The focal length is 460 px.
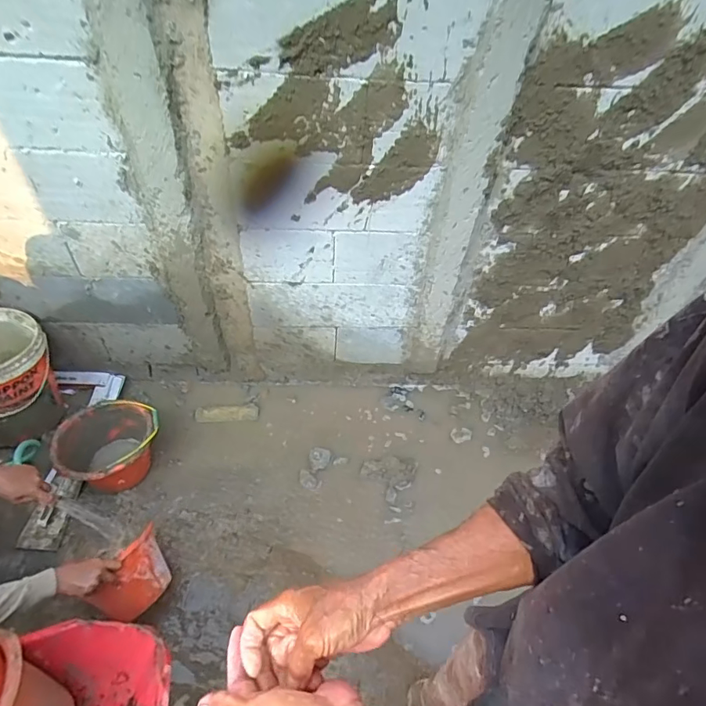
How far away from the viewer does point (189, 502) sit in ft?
4.88

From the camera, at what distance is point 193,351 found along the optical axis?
1.68 meters

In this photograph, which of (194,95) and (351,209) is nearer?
(194,95)

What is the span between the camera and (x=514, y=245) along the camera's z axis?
1426 mm

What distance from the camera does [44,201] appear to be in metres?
1.26

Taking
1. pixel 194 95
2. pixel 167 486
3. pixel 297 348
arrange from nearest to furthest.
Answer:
1. pixel 194 95
2. pixel 167 486
3. pixel 297 348

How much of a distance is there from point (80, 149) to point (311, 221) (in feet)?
1.99

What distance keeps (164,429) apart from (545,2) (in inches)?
66.22

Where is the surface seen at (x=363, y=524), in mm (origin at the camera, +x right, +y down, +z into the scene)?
(34, 548, 1479)

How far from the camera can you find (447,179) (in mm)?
1263

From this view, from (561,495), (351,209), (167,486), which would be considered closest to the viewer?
(561,495)

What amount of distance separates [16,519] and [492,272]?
5.688ft

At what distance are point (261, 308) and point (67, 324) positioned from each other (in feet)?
2.17

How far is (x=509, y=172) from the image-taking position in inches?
50.25

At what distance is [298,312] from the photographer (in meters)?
1.58

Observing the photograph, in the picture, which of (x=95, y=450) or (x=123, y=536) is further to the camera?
(x=95, y=450)

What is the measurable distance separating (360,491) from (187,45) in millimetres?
1319

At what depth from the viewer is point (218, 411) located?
1698 millimetres

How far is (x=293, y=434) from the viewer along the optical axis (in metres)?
1.70

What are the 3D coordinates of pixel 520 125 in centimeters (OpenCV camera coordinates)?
(43.3, -58.6, 119.0)

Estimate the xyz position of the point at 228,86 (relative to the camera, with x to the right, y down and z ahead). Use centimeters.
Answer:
(-28.5, -61.3, 106.2)

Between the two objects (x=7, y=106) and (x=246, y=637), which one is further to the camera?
(x=7, y=106)

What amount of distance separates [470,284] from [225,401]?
103.0cm
